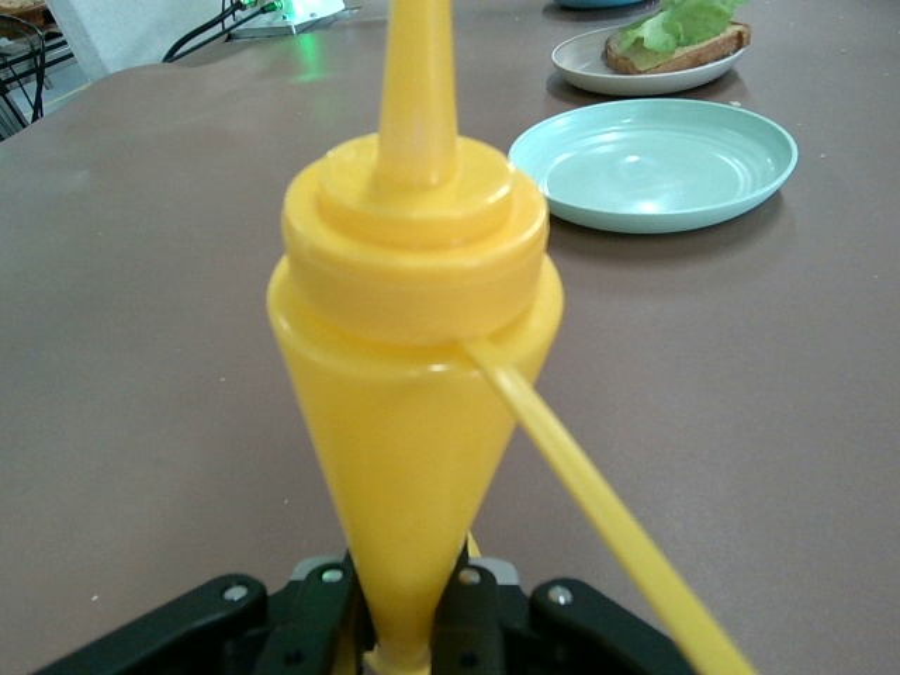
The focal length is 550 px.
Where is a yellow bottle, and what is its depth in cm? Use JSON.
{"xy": [414, 228], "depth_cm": 6.6}
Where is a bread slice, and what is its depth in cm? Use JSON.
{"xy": [633, 62], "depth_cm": 55.4}
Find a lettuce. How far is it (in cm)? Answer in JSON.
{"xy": [682, 21], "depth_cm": 54.2}
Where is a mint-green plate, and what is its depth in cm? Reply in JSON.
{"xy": [644, 165], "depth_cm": 42.1}
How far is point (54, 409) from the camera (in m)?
0.30
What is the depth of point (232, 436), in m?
0.27
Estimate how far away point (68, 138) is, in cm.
68.3
